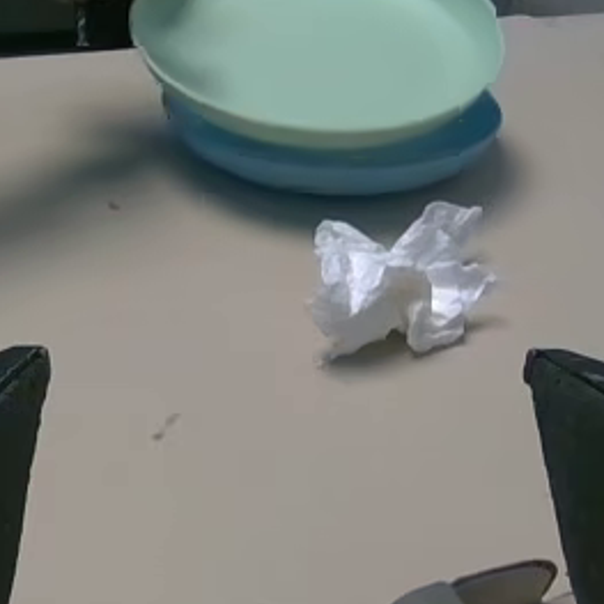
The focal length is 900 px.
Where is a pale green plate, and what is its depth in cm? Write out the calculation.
Position in the image: (322, 40)
Edges: (131, 25), (502, 53)
Size in pixels = √((502 − 131)² + (53 − 25)²) = 372 px
Real size ≈ 18.3 cm
Depth = focal length × real size ÷ size in pixels = 900 × 18.3 ÷ 372 = 44.3 cm
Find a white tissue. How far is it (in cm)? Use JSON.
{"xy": [419, 290], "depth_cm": 33.5}
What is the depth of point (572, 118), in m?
0.551
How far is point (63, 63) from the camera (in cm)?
60.4
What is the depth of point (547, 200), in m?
0.455
